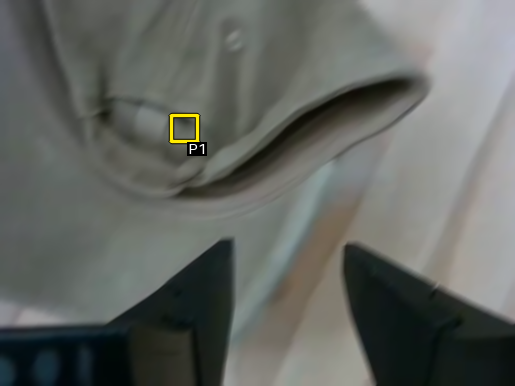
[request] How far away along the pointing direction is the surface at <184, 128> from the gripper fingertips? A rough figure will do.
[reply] 7 cm
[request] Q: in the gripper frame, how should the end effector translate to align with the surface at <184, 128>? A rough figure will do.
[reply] 5 cm to the left, then 3 cm up
